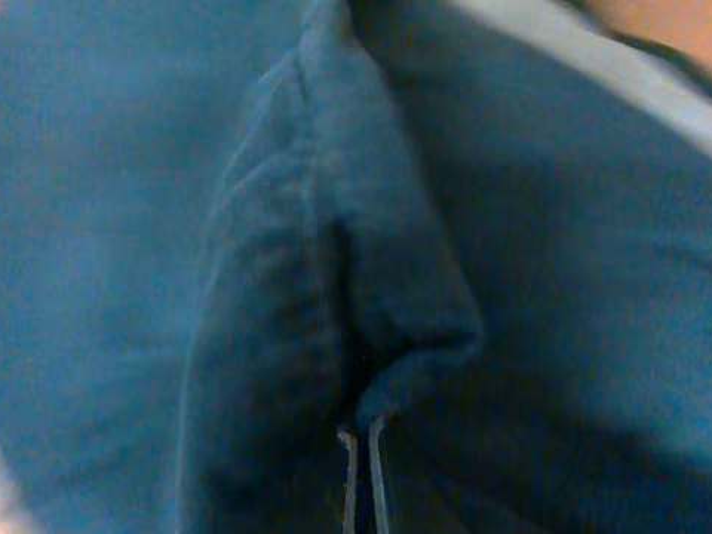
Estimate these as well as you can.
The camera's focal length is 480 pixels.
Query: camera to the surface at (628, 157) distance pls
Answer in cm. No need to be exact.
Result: 16 centimetres.
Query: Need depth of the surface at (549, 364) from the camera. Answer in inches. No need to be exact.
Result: Its depth is about 6 inches.
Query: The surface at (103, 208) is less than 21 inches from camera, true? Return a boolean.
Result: true
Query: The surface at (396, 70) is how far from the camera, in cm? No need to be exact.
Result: 18 centimetres from the camera.
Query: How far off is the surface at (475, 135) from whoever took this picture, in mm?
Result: Its depth is about 172 millimetres.
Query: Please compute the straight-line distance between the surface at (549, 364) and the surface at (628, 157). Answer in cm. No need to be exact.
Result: Close to 8 centimetres.
